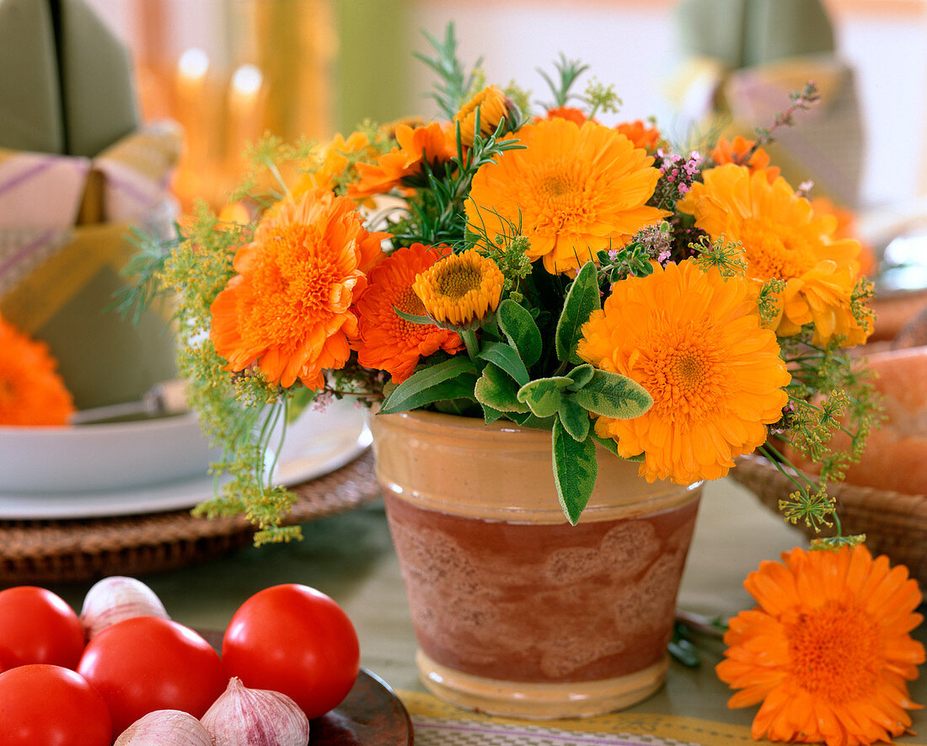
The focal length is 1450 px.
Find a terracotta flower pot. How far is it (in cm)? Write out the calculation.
Location: (530, 568)
Edges: (372, 426), (661, 682)
Size in the image = √((661 - 372)² + (682 - 426)²) = 386 px
Actual size ≈ 15.7 cm
Depth = focal length · actual size / size in the image = 1450 · 15.7 / 386 = 59.0 cm
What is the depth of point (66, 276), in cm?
79.0
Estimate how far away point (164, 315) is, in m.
0.848
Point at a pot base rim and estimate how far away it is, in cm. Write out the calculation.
Location: (539, 691)
Edges: (425, 686), (652, 693)
Size in the image = √((652 - 425)² + (693 - 686)²) = 227 px
Actual size ≈ 9.5 cm
Depth = focal length · actual size / size in the image = 1450 · 9.5 / 227 = 60.7 cm
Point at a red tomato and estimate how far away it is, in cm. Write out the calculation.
Location: (153, 668)
Edges: (81, 662), (227, 678)
Size in the image = √((227 - 81)² + (678 - 662)²) = 147 px
Actual size ≈ 5.4 cm
Depth = focal length · actual size / size in the image = 1450 · 5.4 / 147 = 53.3 cm
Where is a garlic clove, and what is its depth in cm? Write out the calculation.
Location: (165, 730)
Edges: (120, 735), (206, 729)
Size in the image = √((206 - 120)² + (735 - 729)²) = 86 px
Actual size ≈ 3.0 cm
Depth = focal length · actual size / size in the image = 1450 · 3.0 / 86 = 50.6 cm
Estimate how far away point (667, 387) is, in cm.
50.9
